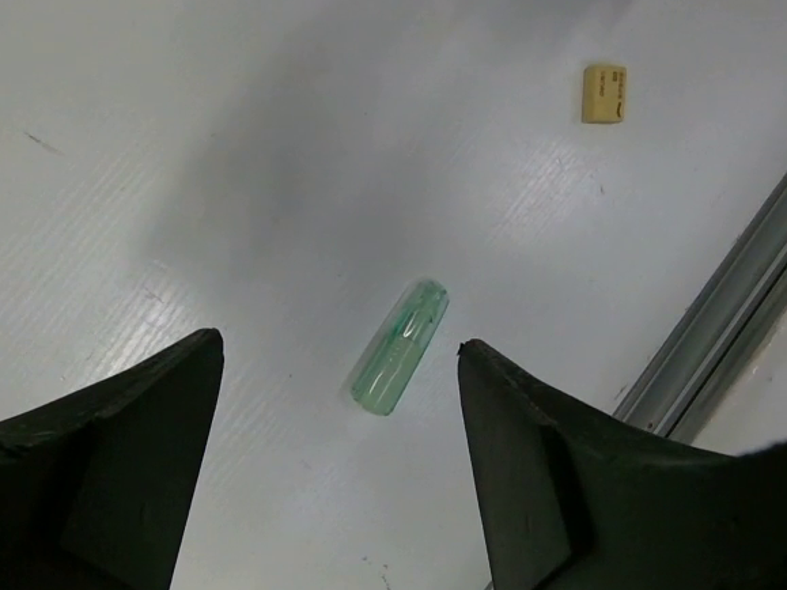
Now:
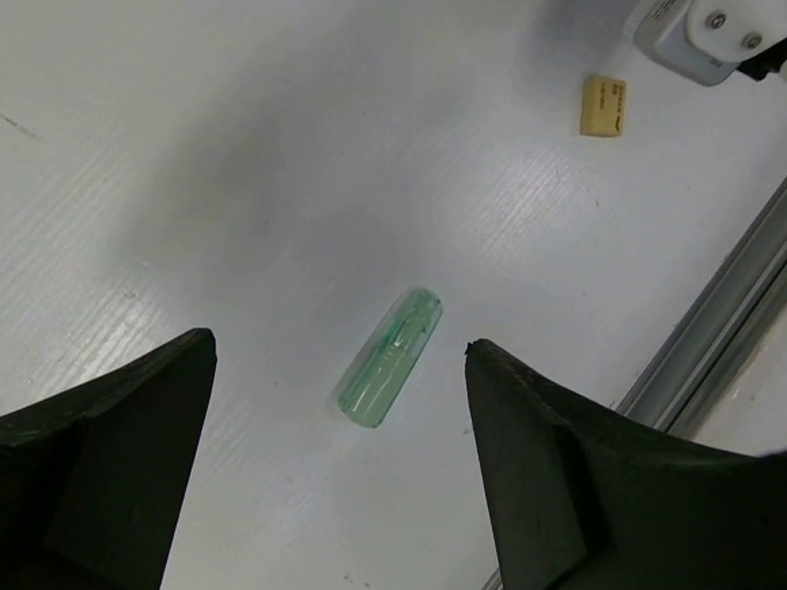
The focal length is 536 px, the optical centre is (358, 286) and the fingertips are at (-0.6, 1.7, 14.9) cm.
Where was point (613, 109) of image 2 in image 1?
[614, 96]
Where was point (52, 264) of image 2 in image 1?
[77, 269]
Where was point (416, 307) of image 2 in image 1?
[423, 298]
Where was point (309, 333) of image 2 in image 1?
[320, 327]
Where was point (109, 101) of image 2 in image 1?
[124, 113]
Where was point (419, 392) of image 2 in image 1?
[429, 380]
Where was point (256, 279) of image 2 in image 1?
[267, 276]
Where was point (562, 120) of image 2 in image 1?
[562, 109]
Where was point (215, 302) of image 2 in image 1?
[229, 299]
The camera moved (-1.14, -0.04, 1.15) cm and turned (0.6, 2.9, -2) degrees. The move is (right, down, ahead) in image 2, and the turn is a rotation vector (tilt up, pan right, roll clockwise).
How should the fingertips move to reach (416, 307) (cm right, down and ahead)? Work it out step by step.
In image 1: (423, 298)
Lens distortion: small
Without the rotation = (423, 298) rotated by (-0.6, -2.9, 2) degrees = (395, 305)
Parallax in x = 395 - 416 = -21 px
Pixels from centre = 395 - 358 = 37 px
Depth = (focal length * move right - pixels from centre * move ahead) / parallax = (536 * (-1.14) - 37 * 1.15) / (-21) = (-611.04 - 42.55) / (-21) = -653.59 / (-21) = 31.1 cm
Right of the camera = (x - centre x) * depth / focal length = (416 - 358) * 31.1 / 536 = 3.4 cm
Down from the camera = (y - centre y) * depth / focal length = (307 - 286) * 31.1 / 536 = 1.2 cm
From the fingertips = (right, down, depth) - fingertips = (3.4, 1.2, 31.1) - (-0.6, 1.7, 14.9) = (4.0, -0.5, 16.2) cm
Would the fingertips close on that exact spot? no
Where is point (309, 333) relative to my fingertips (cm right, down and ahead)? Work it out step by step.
In image 1: (320, 327)
Lens distortion: small
Without the rotation = (320, 327) rotated by (-0.6, -2.9, 2) degrees = (291, 331)
Parallax in x = 291 - 309 = -18 px
Pixels from centre = 291 - 358 = -67 px
Depth = (focal length * move right - pixels from centre * move ahead) / parallax = (536 * (-1.14) - (-67) * 1.15) / (-18) = (-611.04 - (-77.05)) / (-18) = -533.99 / (-18) = 29.7 cm
Right of the camera = (x - centre x) * depth / focal length = (309 - 358) * 29.7 / 536 = -2.7 cm
Down from the camera = (y - centre y) * depth / focal length = (333 - 286) * 29.7 / 536 = 2.6 cm
From the fingertips = (right, down, depth) - fingertips = (-2.7, 2.6, 29.7) - (-0.6, 1.7, 14.9) = (-2.1, 0.9, 14.8) cm
Would the fingertips close on that exact spot? no
